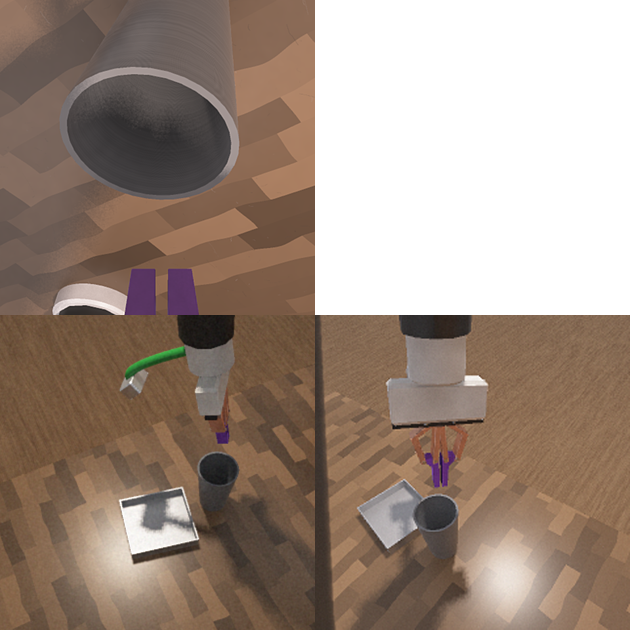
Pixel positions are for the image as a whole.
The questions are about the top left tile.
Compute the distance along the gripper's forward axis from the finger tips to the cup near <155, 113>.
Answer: The cup near <155, 113>: 11 centimeters.
